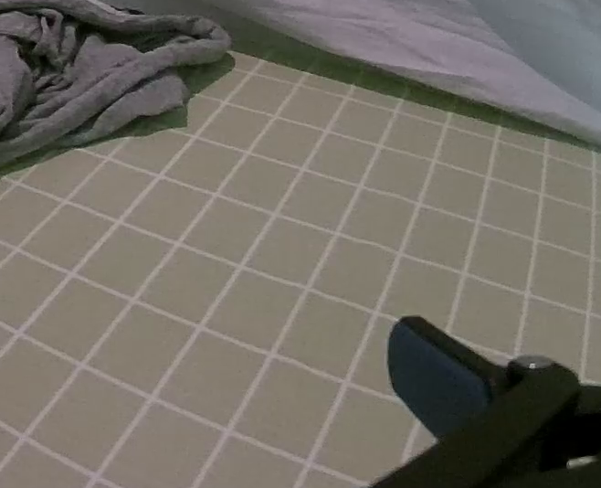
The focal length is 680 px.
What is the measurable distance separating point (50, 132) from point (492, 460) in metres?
0.399

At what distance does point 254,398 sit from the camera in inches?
12.19

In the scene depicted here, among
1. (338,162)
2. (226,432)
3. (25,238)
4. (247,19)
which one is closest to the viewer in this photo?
(226,432)

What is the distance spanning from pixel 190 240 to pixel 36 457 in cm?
15.3

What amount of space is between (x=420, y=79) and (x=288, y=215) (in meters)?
0.164

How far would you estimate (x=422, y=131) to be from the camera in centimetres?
47.2

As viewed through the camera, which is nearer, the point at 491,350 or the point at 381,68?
the point at 491,350

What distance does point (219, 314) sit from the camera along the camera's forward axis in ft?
1.130

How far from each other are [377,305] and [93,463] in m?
0.164

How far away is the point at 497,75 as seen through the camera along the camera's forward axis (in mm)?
470

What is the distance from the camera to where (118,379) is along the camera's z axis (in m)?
0.309

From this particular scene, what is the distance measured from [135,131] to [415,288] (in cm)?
21.6

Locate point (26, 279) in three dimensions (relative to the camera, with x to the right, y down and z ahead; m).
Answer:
(-0.147, 0.022, 0.347)

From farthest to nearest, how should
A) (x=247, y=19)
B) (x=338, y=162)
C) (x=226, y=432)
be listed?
(x=247, y=19)
(x=338, y=162)
(x=226, y=432)

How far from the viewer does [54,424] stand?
288 millimetres

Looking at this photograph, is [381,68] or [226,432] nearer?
[226,432]

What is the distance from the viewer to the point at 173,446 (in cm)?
28.8

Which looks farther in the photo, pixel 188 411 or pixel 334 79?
pixel 334 79

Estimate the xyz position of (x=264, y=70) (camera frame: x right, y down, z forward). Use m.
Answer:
(-0.027, -0.134, 0.514)

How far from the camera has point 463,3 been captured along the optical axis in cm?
44.6

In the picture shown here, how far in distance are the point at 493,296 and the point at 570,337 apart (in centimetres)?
5.0

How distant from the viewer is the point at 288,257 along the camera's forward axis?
37.6 centimetres

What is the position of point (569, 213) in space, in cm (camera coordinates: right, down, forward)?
(17.7, -1.5, 42.1)
